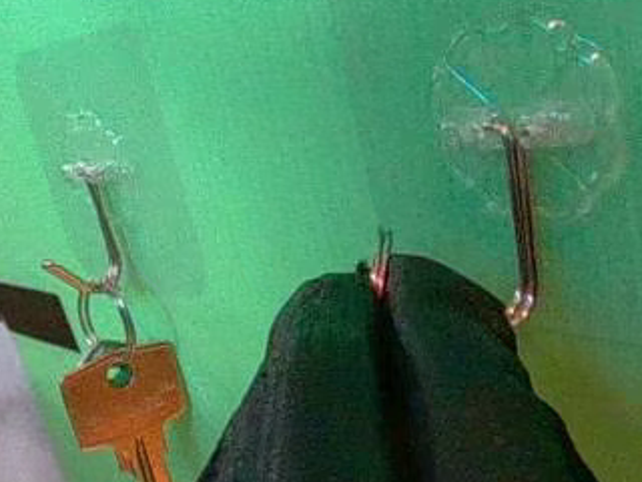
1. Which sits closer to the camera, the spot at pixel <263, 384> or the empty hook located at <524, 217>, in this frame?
spot at pixel <263, 384>
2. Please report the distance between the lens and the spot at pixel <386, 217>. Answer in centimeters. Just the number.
11
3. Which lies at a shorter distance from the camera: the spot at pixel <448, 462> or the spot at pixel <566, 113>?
spot at pixel <448, 462>
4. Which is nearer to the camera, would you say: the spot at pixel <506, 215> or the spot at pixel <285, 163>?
spot at pixel <506, 215>
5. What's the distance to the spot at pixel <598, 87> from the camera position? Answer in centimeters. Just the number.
9
